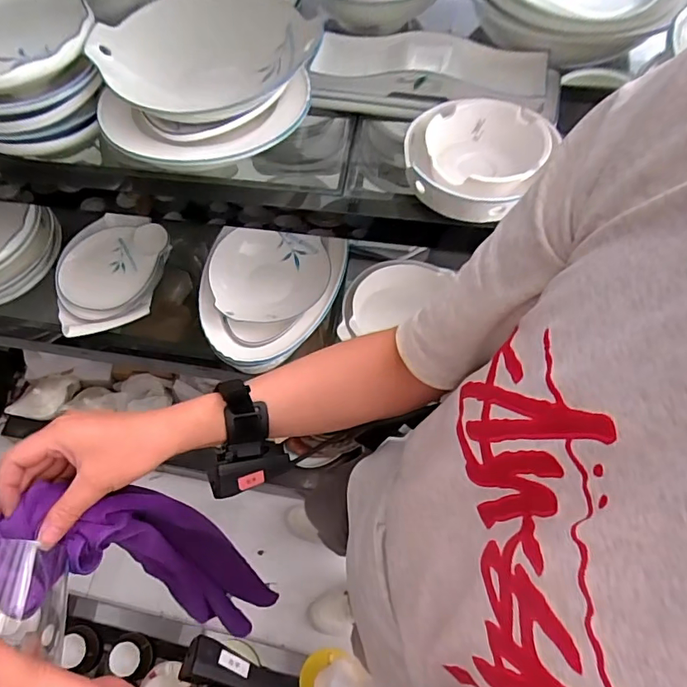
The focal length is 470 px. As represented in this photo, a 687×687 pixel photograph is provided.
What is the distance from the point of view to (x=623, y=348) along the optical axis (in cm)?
23.3

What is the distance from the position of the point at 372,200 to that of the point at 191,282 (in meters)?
0.97

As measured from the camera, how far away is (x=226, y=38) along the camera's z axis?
2.339ft

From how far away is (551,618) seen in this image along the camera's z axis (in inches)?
8.67

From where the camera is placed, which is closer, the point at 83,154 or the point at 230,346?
the point at 83,154

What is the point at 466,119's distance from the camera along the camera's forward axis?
734 millimetres

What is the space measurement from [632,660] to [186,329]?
54.43 inches

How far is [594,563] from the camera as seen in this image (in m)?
0.21

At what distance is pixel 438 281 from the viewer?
1.03m

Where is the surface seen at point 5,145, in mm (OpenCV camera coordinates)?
(-488, -282, 656)

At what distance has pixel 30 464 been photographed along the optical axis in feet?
1.00

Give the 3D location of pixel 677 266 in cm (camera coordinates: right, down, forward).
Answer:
(13.9, -3.0, 22.8)

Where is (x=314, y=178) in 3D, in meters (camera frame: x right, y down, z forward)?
(-0.082, -0.387, 1.195)

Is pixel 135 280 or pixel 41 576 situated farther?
pixel 135 280

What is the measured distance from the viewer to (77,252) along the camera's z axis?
945 mm

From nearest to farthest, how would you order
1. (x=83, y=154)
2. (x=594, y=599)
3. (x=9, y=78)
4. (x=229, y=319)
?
(x=594, y=599) → (x=9, y=78) → (x=83, y=154) → (x=229, y=319)

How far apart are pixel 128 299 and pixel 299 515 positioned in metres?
0.77

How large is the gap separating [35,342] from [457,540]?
976 millimetres

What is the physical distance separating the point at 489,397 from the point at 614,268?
3.73 inches

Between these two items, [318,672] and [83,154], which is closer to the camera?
[83,154]

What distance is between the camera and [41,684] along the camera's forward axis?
232 mm

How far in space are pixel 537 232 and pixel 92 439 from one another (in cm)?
31.9

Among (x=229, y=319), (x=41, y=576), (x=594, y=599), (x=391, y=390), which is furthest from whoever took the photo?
(x=229, y=319)
